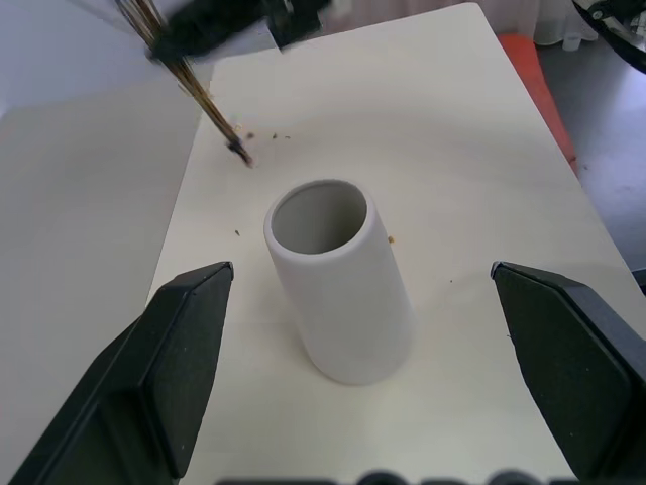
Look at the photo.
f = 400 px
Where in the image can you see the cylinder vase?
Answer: (x=339, y=283)
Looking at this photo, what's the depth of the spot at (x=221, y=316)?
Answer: The distance between the camera and the spot at (x=221, y=316) comes out to 3.7in.
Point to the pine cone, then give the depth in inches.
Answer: I'd need a view that shows the pine cone, and this one doesn't.
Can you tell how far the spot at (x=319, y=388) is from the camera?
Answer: The distance between the camera and the spot at (x=319, y=388) comes out to 11.4in.
